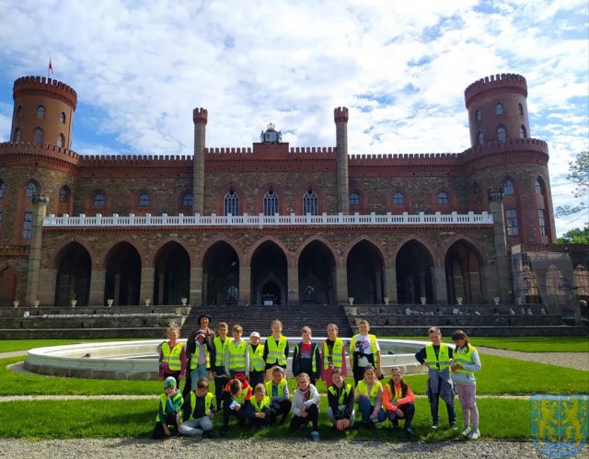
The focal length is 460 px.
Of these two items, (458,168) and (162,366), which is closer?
(162,366)

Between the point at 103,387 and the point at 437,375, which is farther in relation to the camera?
the point at 103,387

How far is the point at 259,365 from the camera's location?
28.1 ft

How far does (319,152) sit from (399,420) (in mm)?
32833

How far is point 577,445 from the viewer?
261 inches

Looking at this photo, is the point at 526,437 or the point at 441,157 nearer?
the point at 526,437

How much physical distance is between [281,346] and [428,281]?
28.9m

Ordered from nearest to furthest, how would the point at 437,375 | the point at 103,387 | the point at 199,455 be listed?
the point at 199,455, the point at 437,375, the point at 103,387

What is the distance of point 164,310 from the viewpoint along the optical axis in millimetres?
26812

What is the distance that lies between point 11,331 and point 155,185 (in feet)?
58.8

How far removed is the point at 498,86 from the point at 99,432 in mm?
41984

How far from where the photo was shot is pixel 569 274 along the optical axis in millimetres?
29844

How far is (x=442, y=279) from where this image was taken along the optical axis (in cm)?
3111

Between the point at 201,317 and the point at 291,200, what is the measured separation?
3031cm

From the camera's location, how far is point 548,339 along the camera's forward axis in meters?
22.0

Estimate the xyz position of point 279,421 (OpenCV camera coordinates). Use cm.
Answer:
(-26, 331, 786)

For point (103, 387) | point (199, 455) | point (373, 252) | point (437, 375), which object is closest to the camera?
point (199, 455)

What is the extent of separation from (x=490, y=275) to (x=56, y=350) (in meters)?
26.7

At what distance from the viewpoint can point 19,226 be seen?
35094 mm

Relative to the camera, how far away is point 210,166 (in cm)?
3862

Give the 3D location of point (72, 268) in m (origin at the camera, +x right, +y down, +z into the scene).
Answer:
(-16.47, 2.86, 33.84)

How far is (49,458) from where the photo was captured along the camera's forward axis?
622cm

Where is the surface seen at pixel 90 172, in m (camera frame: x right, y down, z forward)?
(-17.37, -4.86, 38.91)
